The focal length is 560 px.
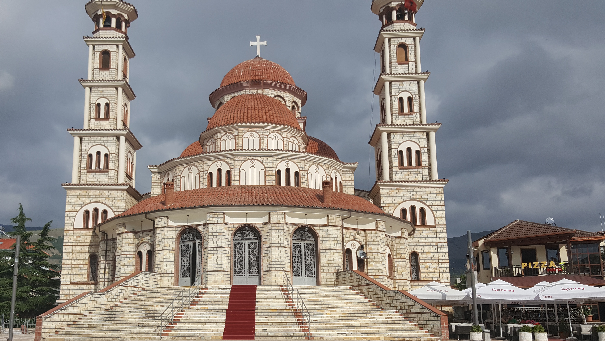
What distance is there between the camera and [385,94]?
43120 millimetres

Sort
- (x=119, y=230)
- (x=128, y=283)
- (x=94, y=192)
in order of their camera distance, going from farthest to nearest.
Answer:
1. (x=94, y=192)
2. (x=119, y=230)
3. (x=128, y=283)

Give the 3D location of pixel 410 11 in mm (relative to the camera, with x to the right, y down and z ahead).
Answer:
(8542, -12590, 45541)

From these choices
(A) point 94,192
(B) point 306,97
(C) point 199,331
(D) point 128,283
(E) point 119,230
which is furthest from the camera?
(B) point 306,97

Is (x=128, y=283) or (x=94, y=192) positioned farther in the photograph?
(x=94, y=192)

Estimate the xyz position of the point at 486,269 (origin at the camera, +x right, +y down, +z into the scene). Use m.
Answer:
(15.81, 8.59, 50.14)

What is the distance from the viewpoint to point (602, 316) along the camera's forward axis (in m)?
41.0

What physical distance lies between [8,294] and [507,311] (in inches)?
1353

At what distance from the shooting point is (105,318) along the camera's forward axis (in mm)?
22946

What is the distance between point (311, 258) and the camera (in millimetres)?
30265

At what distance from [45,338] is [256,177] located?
16.1m

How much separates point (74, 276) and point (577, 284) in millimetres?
29578

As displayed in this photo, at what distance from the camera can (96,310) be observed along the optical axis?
24.0 meters

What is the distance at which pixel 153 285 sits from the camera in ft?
94.5

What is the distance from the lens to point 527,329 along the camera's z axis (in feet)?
71.6

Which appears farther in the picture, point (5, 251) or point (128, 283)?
point (5, 251)

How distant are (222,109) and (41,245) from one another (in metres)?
19.9

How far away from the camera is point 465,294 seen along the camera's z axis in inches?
943

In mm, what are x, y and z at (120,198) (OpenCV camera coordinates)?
(-12762, 1961, 38426)

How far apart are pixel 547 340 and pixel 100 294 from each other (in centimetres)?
1860

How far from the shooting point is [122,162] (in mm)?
39872

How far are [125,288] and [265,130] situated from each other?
14.3 m

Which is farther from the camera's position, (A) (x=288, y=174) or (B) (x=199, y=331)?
(A) (x=288, y=174)
